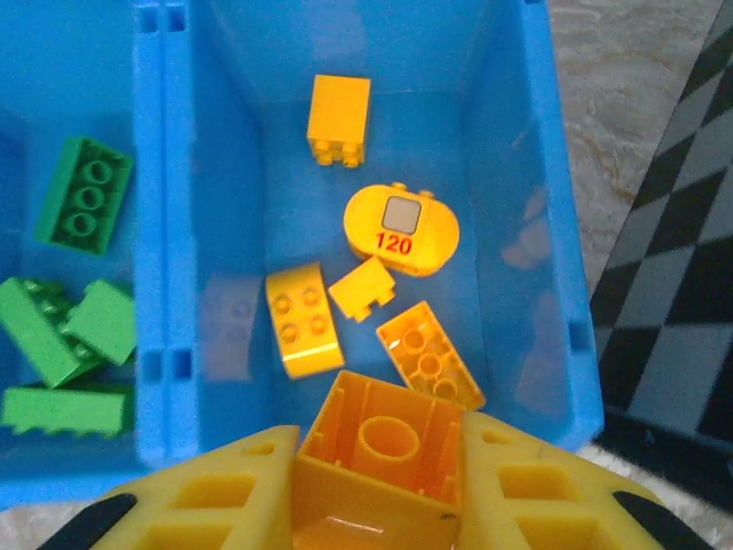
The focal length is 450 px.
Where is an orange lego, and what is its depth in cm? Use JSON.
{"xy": [370, 283], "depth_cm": 24.2}
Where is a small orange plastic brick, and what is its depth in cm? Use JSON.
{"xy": [418, 346], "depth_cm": 24.8}
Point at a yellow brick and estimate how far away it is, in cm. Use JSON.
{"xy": [339, 105], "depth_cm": 25.0}
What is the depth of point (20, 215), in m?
0.277
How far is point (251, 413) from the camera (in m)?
0.216
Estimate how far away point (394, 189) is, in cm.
24.4
